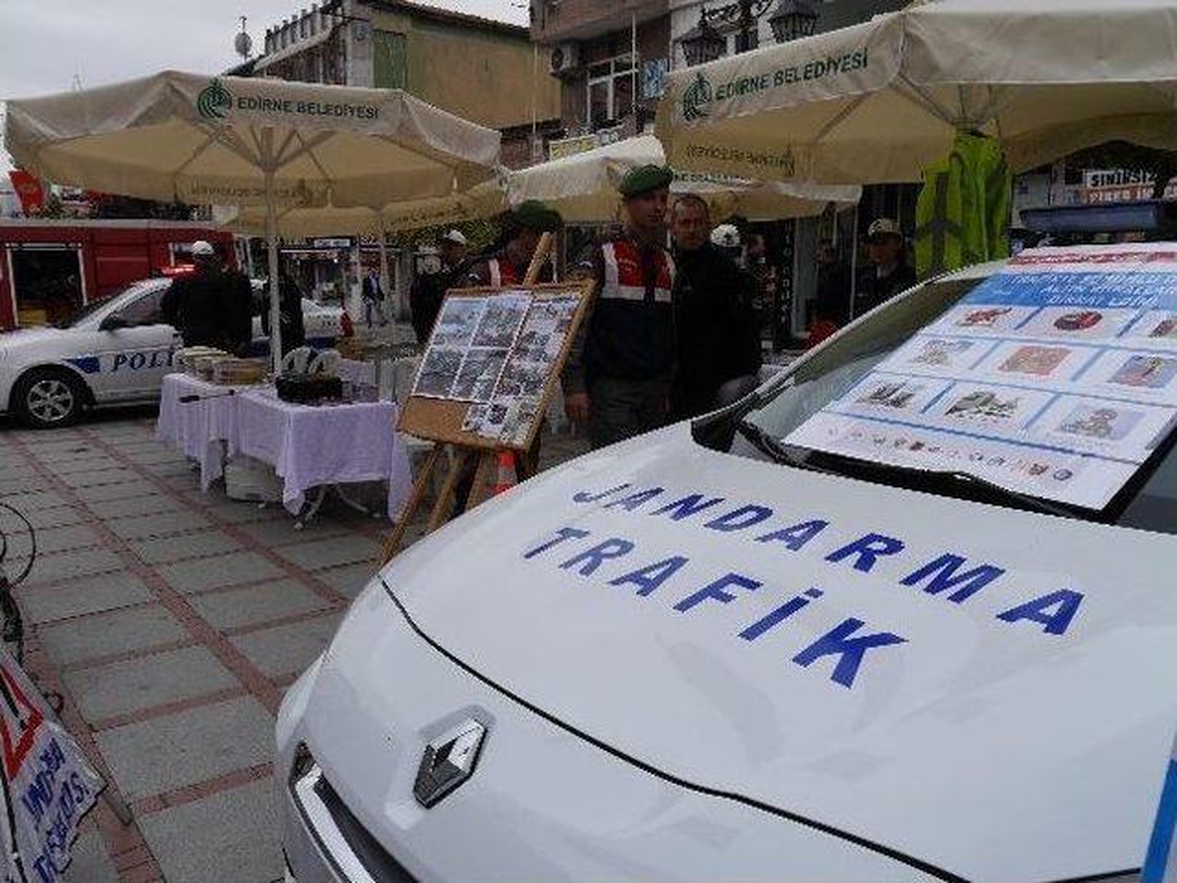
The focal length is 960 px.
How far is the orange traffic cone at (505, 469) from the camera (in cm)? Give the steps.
Opposite edges: (504, 450), (498, 494)
Real size ≈ 18.5 cm
Apparent size = √((504 - 498)² + (494 - 450)²) = 44 px
Distance = focal length · real size / apparent size = 960 · 18.5 / 44 = 403.6 cm
